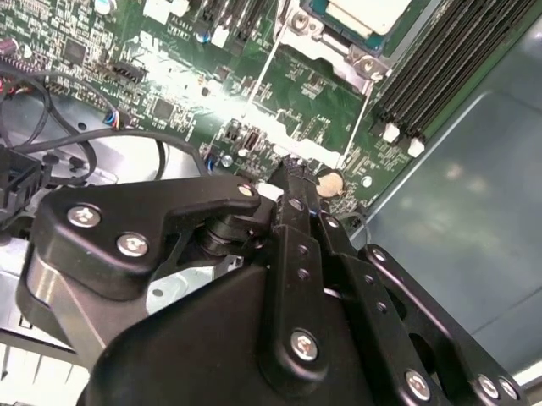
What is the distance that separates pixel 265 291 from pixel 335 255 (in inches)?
1.31

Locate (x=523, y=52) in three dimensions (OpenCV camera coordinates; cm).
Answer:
(14.2, -8.3, 18.5)

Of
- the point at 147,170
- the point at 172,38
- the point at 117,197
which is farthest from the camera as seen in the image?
the point at 147,170

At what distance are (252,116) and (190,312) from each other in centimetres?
17.1

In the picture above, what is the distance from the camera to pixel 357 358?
0.074 m

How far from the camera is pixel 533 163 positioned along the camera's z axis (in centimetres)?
15.2

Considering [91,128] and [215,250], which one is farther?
[91,128]

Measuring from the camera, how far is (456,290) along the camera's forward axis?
0.156 meters

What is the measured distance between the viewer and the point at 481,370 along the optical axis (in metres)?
0.084

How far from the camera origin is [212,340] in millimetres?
62

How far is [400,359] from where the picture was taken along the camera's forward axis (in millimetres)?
70

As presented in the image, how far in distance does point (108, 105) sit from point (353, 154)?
159mm

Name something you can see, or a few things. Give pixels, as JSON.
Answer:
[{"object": "cpu", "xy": [366, 11]}]

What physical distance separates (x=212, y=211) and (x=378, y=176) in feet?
0.559

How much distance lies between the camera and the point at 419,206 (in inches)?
8.23

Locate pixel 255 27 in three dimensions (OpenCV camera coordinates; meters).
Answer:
(-0.008, -0.098, 0.188)

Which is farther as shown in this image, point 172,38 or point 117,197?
point 172,38

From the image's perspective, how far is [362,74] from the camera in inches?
7.72
